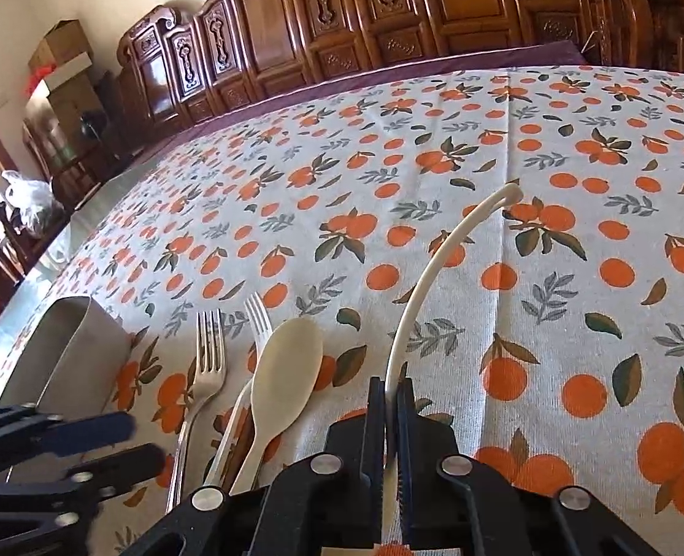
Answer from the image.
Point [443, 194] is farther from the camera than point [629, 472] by 16.5 cm.
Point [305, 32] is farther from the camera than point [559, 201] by 88.3 cm.
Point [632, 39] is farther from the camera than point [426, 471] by 29.0 cm.
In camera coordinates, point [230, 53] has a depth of 125.9 cm.
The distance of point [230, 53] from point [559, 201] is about 146.2 cm.
